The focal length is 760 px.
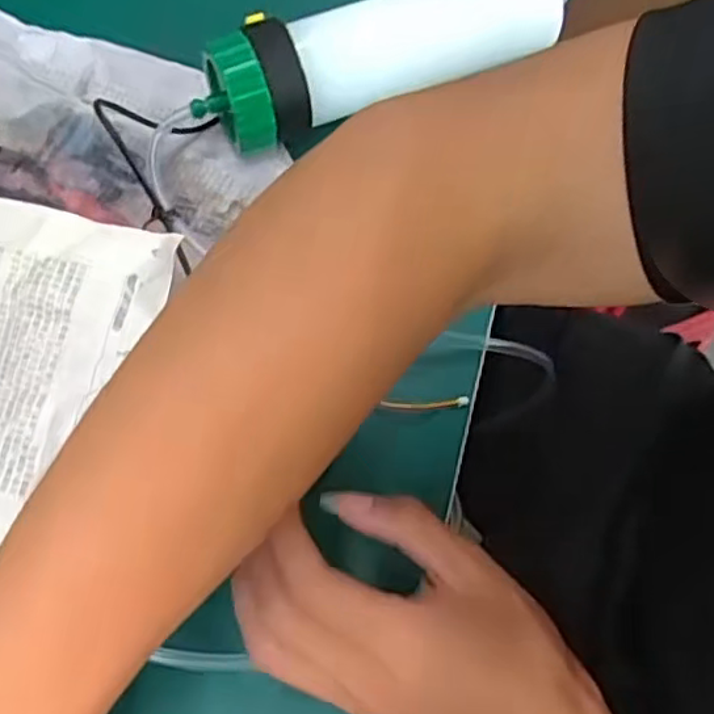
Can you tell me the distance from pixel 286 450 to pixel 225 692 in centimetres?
18.3

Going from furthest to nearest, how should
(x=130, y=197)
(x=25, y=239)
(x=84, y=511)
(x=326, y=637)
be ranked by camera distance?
1. (x=130, y=197)
2. (x=25, y=239)
3. (x=326, y=637)
4. (x=84, y=511)

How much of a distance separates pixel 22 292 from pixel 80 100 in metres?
0.186

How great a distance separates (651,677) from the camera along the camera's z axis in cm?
41.5

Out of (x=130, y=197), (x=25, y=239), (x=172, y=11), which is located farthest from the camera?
(x=172, y=11)

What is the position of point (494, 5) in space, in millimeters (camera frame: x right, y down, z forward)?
(76, -197, 432)

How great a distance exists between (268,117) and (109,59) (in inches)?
4.98

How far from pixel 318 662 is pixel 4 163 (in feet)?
1.023

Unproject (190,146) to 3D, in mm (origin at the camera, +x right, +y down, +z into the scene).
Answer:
(-93, -117, 418)

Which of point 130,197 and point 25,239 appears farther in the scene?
point 130,197

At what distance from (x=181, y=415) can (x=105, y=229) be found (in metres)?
0.144

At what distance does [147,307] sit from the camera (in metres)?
0.290

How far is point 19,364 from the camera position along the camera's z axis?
0.930 feet

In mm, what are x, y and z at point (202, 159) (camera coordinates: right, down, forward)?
(-86, -110, 417)

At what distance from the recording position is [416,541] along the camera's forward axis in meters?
0.293

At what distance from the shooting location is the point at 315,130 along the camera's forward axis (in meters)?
0.409

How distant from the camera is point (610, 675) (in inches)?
17.17

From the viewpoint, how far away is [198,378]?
192 mm

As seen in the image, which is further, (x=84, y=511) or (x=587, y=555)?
(x=587, y=555)

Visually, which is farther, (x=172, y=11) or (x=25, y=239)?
(x=172, y=11)

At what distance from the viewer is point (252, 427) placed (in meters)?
0.195

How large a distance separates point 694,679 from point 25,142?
448 mm

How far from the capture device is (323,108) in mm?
425
